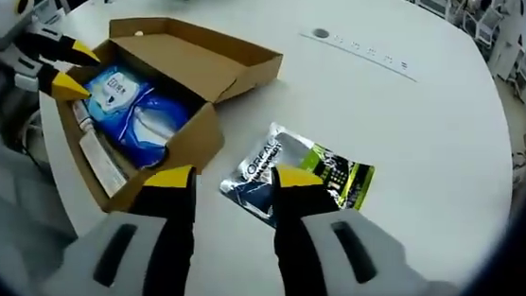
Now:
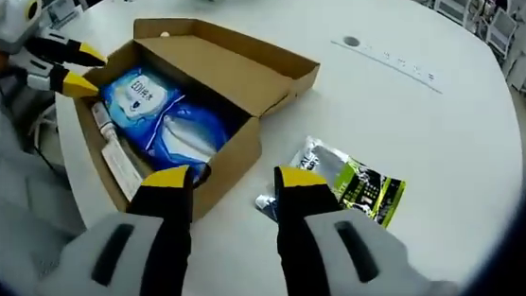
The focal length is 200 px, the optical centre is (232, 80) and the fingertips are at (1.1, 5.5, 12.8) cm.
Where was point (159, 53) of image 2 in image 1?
[132, 51]
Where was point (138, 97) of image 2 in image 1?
[113, 93]
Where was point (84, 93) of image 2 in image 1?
[74, 95]
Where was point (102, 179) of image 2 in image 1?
[79, 167]
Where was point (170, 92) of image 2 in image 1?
[141, 86]
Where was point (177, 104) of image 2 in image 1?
[146, 96]
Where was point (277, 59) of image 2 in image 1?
[240, 51]
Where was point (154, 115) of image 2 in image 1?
[127, 108]
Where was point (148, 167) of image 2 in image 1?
[120, 155]
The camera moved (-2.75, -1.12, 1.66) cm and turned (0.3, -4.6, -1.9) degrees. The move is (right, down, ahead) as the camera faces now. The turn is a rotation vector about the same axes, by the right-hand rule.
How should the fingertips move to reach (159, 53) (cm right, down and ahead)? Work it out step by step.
In image 1: (132, 51)
Lens distortion: too large to triangulate
Estimated depth ≈ 29.3 cm
Right of the camera ≈ -11.3 cm
Down from the camera ≈ -4.2 cm
From the fingertips = (right, down, depth) − fingertips = (-11.3, -4.2, 29.3) − (1.1, 5.5, 12.8) = (-12.4, -9.7, 16.5) cm
Between the fingers? no
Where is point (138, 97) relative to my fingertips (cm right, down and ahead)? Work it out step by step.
In image 1: (113, 93)
Lens distortion: too large to triangulate
Estimated depth ≈ 29.5 cm
Right of the camera ≈ -15.1 cm
Down from the camera ≈ 2.7 cm
From the fingertips = (right, down, depth) − fingertips = (-15.1, 2.7, 29.5) − (1.1, 5.5, 12.8) = (-16.2, -2.8, 16.7) cm
Between the fingers? no
